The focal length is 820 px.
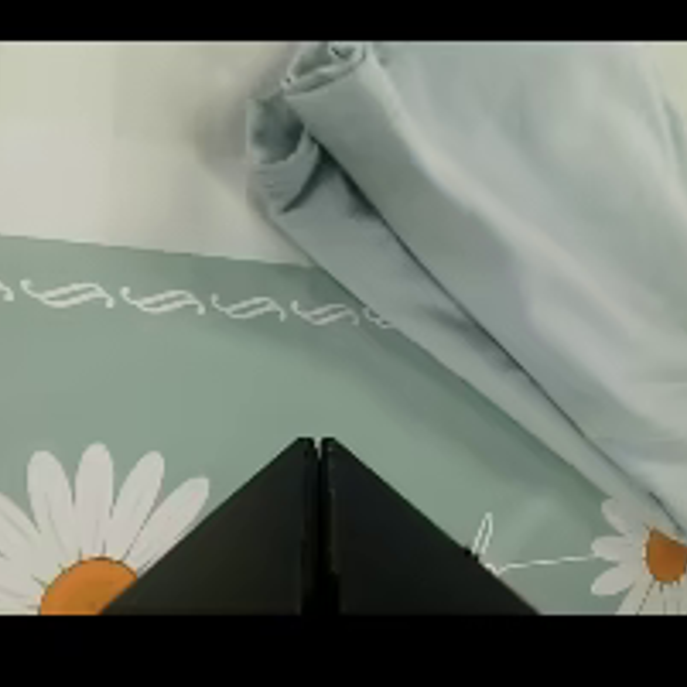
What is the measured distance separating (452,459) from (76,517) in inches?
6.56

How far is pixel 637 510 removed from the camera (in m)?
0.433

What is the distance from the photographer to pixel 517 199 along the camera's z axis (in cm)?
38.8

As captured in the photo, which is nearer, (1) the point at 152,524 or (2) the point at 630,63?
(1) the point at 152,524

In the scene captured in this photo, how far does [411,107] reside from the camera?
0.356m

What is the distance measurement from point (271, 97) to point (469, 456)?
0.180 m

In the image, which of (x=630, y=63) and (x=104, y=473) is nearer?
(x=104, y=473)

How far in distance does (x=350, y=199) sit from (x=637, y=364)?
0.187m

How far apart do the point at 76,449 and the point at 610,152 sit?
29.6cm

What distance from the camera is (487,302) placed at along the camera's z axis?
1.248 feet

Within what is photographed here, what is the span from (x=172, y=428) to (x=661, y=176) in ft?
0.964

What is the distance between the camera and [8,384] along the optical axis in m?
0.276

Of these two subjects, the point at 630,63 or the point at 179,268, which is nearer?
the point at 179,268

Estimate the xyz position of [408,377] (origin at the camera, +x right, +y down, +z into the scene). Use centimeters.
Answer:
(2.8, 1.5, 36.0)

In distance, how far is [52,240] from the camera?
283 millimetres

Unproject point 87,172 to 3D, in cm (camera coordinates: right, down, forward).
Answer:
(-9.1, -6.0, 28.8)

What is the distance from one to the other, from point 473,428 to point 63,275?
0.635ft

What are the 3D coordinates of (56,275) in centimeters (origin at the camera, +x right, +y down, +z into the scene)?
(-10.0, -2.4, 28.4)

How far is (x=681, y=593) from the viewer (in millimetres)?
452

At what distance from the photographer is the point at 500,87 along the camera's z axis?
38.1 centimetres

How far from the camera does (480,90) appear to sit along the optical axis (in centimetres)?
37.5
